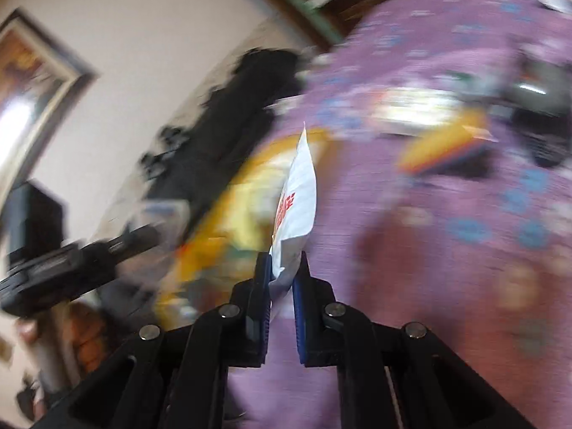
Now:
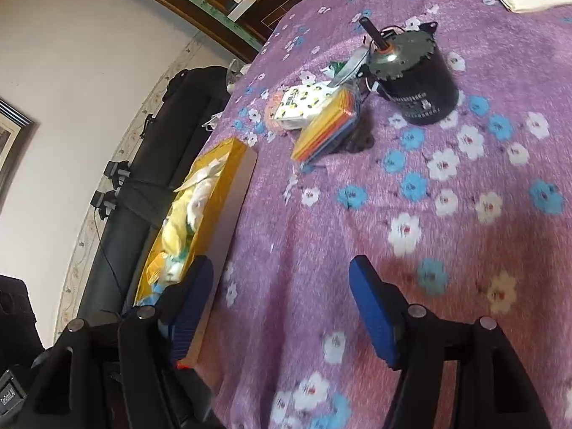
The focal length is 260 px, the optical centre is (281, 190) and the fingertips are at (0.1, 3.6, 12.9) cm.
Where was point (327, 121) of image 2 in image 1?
[453, 138]
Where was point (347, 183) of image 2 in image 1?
[462, 212]
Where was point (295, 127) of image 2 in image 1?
[400, 132]
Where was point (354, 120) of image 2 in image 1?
[485, 145]
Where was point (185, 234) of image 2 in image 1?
[254, 224]
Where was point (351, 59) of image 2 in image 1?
[477, 75]
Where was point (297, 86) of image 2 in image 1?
[401, 88]
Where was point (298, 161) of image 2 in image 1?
[408, 173]
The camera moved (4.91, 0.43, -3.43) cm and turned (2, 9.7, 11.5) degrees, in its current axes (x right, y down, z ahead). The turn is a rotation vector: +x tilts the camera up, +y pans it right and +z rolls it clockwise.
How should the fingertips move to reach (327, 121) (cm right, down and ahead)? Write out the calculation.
Same point in image 1: (453, 138)
Lens distortion: too large to triangulate
Depth ≈ 20.5 cm
Right of the camera ≈ 3.7 cm
Down from the camera ≈ -5.6 cm
Offset = (right, down, depth) - fingertips = (3.7, -5.6, 20.5) - (0.1, 3.6, 12.9) = (3.6, -9.2, 7.6) cm
Is that point where the fingertips would close? no
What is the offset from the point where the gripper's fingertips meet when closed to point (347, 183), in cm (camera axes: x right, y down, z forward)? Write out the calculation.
Same point in image 1: (462, 212)
Lens distortion: too large to triangulate
Depth ≈ 20.0 cm
Right of the camera = (x - centre x) · depth / focal length = (347 - 281) · 20.0 / 260 = 5.1 cm
Down from the camera = (y - centre y) · depth / focal length = (183 - 190) · 20.0 / 260 = -0.5 cm
Offset = (right, down, depth) - fingertips = (5.1, -0.5, 20.0) - (0.1, 3.6, 12.9) = (5.0, -4.1, 7.1) cm
Is that point where the fingertips would close? no
